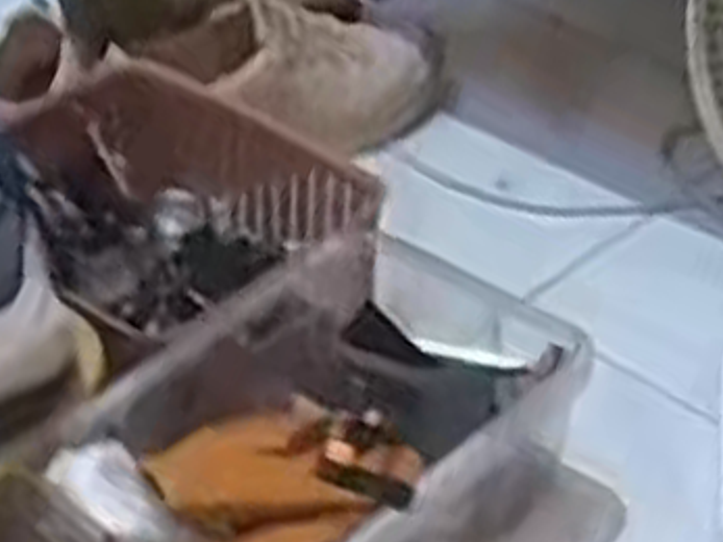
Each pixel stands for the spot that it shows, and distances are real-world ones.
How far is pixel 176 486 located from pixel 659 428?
0.275 meters

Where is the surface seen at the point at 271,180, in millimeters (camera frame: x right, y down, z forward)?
(-53, -54, 972)

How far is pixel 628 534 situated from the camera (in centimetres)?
82.3

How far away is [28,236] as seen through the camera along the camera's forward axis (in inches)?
31.34

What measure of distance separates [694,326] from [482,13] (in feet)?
1.142

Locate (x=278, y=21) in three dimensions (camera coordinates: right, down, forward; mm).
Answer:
(-54, -161, 1068)

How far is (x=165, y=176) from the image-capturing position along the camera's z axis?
100.8 cm

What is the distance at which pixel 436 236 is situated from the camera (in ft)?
3.424

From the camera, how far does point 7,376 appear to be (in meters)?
0.742

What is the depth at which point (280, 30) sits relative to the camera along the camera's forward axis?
1.069 meters

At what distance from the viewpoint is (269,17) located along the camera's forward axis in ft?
3.505

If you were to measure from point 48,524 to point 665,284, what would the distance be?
1.365 ft

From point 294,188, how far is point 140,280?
103 mm

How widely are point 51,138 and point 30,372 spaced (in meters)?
0.243

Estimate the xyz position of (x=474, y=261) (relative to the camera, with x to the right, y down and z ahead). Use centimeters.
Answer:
(7.2, -0.6, 103.1)

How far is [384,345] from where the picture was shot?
826mm

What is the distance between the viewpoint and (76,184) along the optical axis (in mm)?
969
